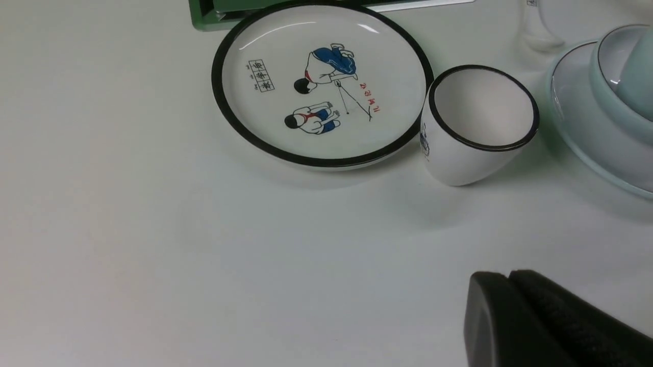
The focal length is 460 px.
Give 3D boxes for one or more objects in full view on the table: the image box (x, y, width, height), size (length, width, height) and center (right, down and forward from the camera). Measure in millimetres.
white cup: [420, 65, 119, 121]; [74, 74, 77]; [106, -34, 352] mm

